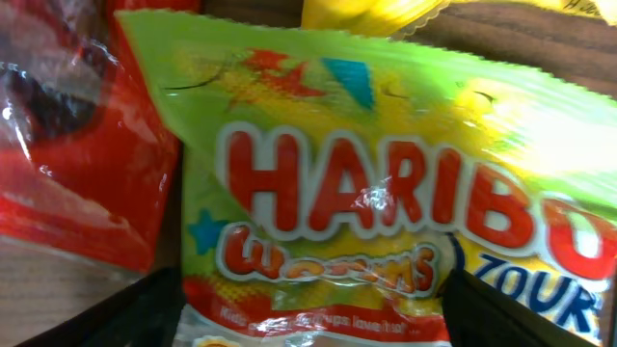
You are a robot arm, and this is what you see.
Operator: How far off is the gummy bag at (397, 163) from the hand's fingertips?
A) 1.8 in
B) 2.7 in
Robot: A
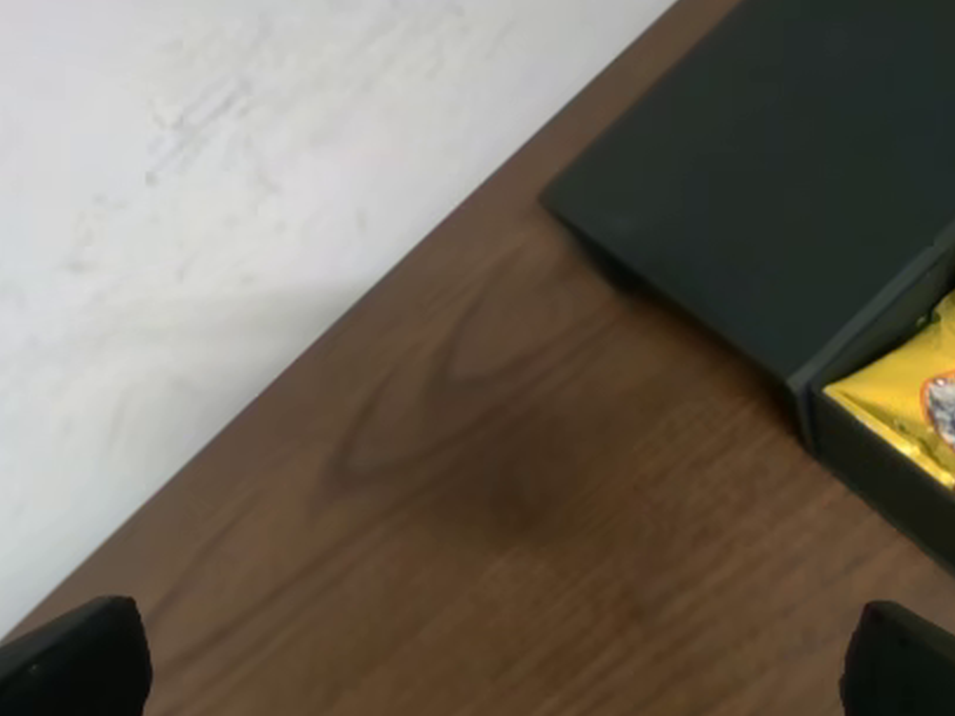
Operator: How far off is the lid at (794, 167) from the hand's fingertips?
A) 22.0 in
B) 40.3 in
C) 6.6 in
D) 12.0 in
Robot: D
